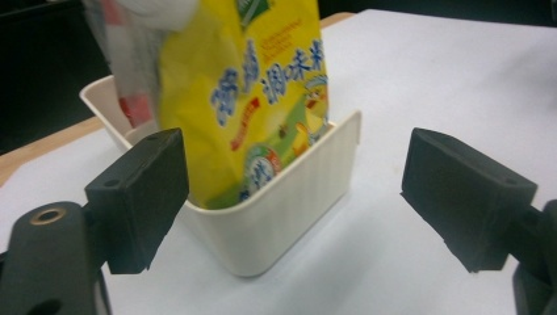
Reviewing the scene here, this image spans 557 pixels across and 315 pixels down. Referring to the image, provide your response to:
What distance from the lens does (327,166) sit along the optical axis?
200 millimetres

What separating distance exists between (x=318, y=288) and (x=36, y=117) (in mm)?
1784

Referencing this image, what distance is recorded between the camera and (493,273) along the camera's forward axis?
7.34 inches

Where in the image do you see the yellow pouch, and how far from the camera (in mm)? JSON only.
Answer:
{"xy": [263, 92], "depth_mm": 157}

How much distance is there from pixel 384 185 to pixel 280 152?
12.4cm

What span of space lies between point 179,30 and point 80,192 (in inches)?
10.66

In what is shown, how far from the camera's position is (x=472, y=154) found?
0.081m

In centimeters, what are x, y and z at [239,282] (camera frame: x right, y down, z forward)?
(-2.8, 8.9, 20.2)

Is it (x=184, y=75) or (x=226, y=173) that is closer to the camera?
(x=184, y=75)

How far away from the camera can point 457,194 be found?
8.0cm

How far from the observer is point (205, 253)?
22.4 cm

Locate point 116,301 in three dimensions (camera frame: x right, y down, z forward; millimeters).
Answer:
(-116, 103, 202)

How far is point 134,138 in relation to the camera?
0.266 m

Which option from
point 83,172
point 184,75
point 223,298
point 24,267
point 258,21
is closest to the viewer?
point 24,267

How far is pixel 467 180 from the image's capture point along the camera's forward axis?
0.252ft

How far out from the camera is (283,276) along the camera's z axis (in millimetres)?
202

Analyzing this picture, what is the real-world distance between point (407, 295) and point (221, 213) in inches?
5.21

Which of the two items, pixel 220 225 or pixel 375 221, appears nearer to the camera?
pixel 220 225

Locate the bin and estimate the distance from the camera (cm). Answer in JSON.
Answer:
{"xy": [283, 217], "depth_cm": 18.8}
